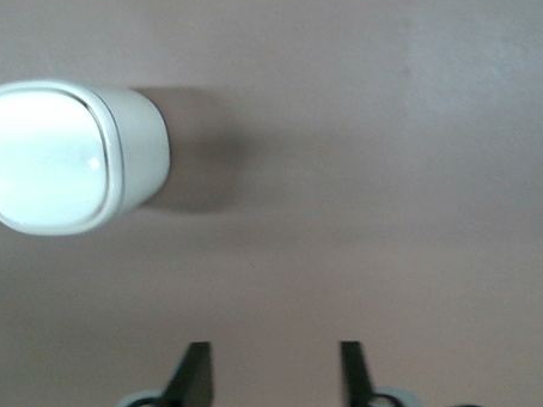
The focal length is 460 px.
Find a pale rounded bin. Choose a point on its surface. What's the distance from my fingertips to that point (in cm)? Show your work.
Where the fingertips would meet: at (279, 353), depth ≈ 15.5 cm
Pale rounded bin: at (67, 155), depth ≈ 37.8 cm
Ahead = object depth - fingertip depth = 37.8 - 15.5 = 22.3 cm
Right of the fingertips ≈ -18.9 cm
Down from the fingertips ≈ -8.6 cm
Distance = √(ahead² + right² + down²) = √(22.3² + (-18.9)² + (-8.6)²) = 30.5 cm
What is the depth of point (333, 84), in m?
0.479
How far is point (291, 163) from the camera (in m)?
0.502
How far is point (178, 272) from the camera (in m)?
0.544
